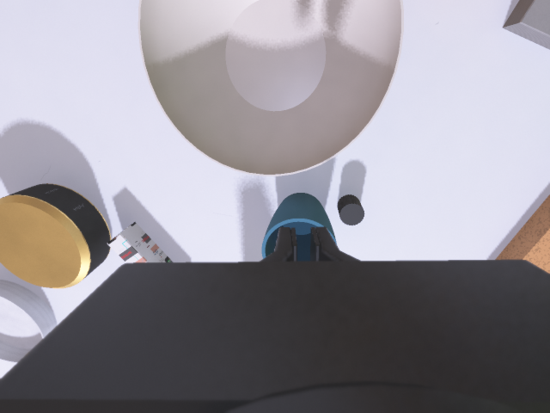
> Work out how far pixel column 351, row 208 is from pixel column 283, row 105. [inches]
3 inches.
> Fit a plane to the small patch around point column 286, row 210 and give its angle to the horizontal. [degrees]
86°.
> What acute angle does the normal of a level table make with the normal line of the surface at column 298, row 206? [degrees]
86°.
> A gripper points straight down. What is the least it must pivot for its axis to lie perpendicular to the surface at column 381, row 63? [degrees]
63°.
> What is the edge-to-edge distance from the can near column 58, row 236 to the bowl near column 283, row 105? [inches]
5 inches.
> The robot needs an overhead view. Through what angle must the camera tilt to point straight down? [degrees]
24°.
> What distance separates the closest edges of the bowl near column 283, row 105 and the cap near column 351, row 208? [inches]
2 inches.
